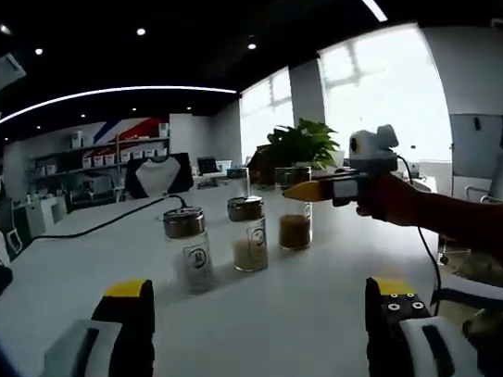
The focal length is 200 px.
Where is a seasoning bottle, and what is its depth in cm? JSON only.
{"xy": [245, 210], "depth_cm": 21.7}
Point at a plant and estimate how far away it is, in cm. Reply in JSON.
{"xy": [307, 144], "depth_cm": 91.6}
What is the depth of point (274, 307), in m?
0.16
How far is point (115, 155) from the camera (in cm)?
364.9
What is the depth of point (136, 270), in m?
0.22
